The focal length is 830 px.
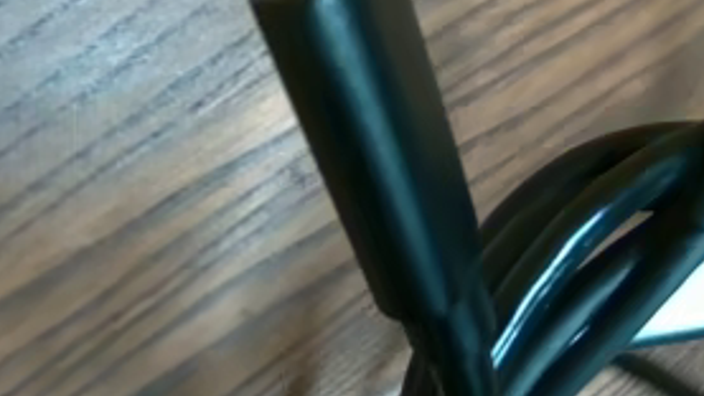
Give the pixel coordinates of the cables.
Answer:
(468, 290)

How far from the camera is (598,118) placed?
0.678 ft

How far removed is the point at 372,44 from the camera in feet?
0.21

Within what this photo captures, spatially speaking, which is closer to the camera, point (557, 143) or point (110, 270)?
point (110, 270)

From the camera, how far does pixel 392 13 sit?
6.6 cm

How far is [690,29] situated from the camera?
0.21 m

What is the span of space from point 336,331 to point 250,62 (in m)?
0.06

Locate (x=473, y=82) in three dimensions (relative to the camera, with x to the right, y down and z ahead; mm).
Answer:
(29, -27, 196)

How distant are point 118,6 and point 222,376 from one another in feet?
0.26

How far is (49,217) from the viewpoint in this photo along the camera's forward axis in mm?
171

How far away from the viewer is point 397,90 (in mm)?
65

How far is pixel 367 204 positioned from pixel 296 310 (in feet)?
0.39

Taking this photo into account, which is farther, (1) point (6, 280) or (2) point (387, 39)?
(1) point (6, 280)

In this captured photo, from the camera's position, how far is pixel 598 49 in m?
0.21

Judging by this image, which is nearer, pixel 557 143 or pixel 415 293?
pixel 415 293

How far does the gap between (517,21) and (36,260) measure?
120mm

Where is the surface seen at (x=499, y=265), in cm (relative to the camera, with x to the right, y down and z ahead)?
(1.8, 0.8, 9.7)

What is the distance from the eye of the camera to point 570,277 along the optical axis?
9.7cm
